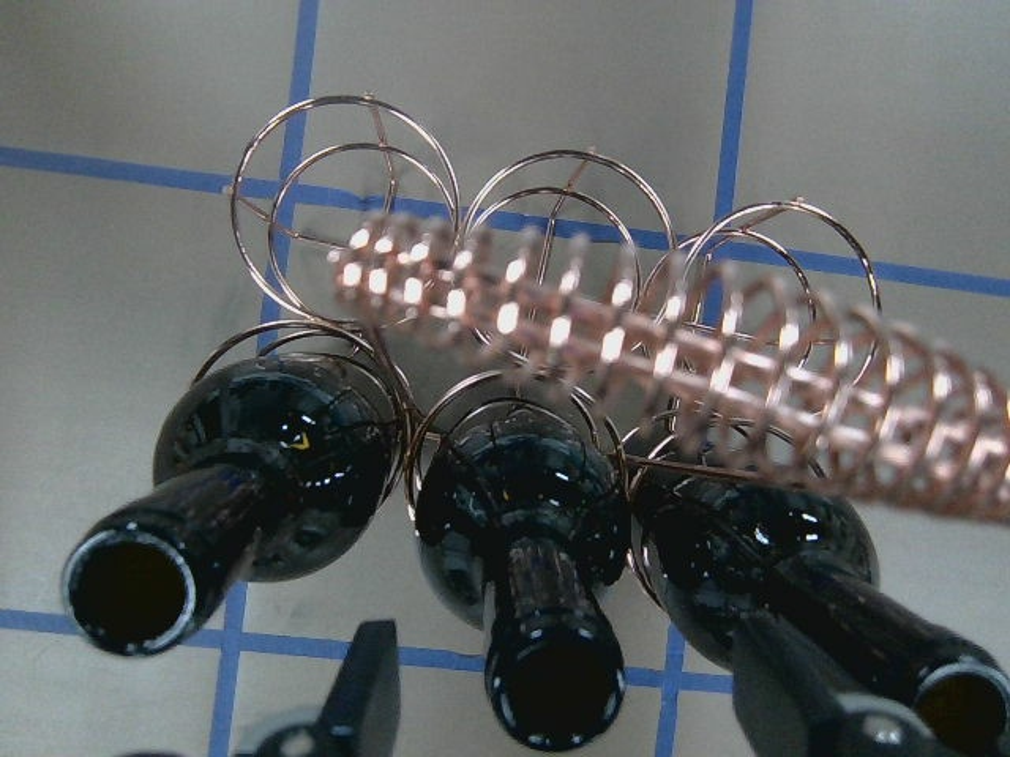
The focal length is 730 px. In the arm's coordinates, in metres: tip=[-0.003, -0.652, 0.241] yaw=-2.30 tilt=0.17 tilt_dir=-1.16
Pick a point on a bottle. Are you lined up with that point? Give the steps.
Bottle: pixel (275, 453)
Where the gripper would land: (563, 647)
Error right in the image ~ -0.073 m
Error up in the image ~ 0.042 m
Image right, in the arm's axes = (cos(yaw), sin(yaw)) = (cos(-2.30), sin(-2.30)) = (-0.666, -0.746)
Image up, in the arm's axes = (-sin(yaw), cos(yaw)) = (0.746, -0.666)
Move = error right * image right + error up * image up = -0.073 * (-0.666, -0.746) + 0.042 * (0.746, -0.666) = (0.080, 0.026) m
Goal = tip + move = (-0.003, -0.652) + (0.080, 0.026) = (0.077, -0.626) m
Distance to move = sqrt(0.080**2 + 0.026**2) = 0.084 m
Lined up (within 0.02 m)? 0.084 >= 0.02, so no
